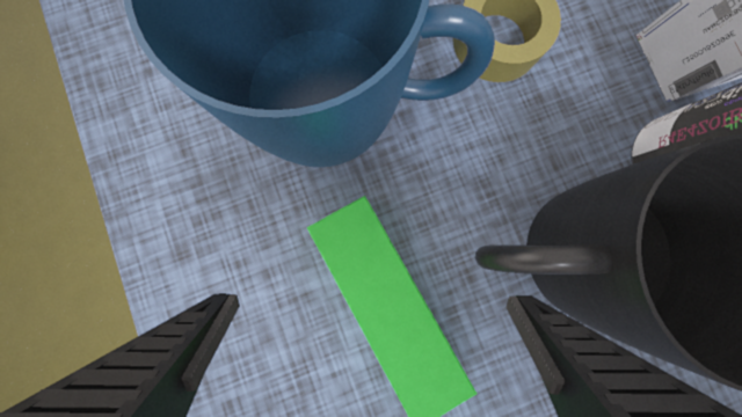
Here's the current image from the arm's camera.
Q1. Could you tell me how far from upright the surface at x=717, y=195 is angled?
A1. Roughly 2 degrees.

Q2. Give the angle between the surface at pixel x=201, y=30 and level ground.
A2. Roughly 87 degrees.

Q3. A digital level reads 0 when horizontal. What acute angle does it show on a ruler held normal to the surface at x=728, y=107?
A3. Roughly 0 degrees.

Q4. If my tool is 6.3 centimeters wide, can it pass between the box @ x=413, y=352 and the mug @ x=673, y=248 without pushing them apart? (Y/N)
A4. N.

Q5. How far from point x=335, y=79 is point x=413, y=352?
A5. Roughly 14.6 centimeters.

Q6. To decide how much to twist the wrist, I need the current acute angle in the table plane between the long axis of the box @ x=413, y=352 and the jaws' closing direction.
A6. Roughly 60 degrees.

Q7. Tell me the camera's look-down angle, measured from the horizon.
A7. Roughly 83 degrees.

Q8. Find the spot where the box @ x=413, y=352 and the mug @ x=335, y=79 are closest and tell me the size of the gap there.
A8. Roughly 2.1 centimeters.

